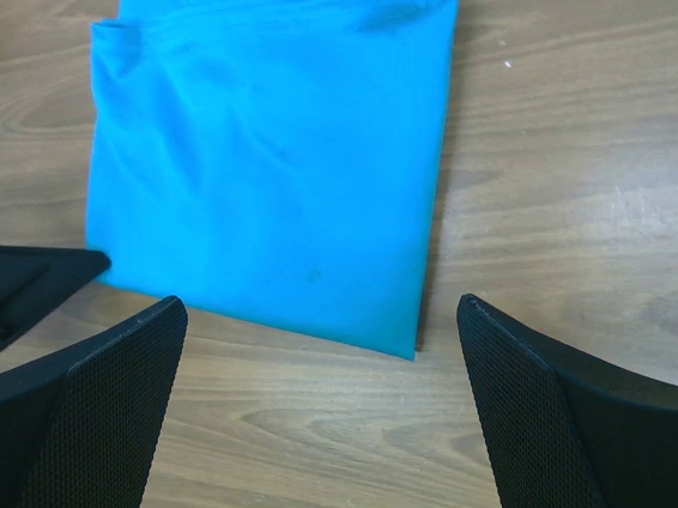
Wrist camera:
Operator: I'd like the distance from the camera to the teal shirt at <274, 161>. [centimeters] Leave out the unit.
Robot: 25.7
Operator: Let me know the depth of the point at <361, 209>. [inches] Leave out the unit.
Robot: 9.3
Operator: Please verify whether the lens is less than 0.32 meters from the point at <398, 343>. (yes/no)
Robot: yes
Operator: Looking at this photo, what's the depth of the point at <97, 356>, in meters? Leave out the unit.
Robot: 0.097
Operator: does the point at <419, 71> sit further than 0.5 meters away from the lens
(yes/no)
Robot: no
